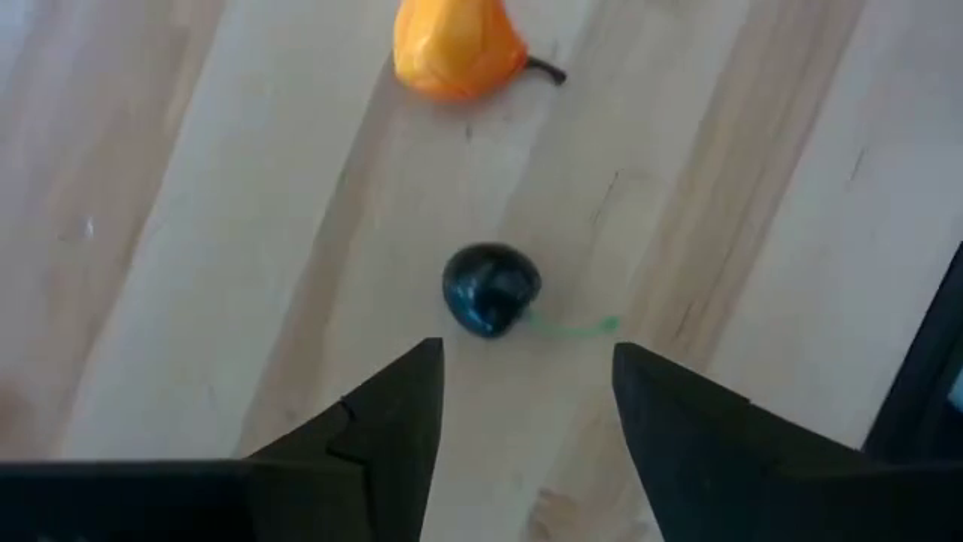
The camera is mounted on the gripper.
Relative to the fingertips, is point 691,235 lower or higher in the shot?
Higher.
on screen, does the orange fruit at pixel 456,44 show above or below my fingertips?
Above.
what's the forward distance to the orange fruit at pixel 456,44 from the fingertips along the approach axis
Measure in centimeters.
3cm.
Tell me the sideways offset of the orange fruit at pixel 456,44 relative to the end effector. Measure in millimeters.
17mm left.
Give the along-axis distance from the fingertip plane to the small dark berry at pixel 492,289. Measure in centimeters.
2cm.
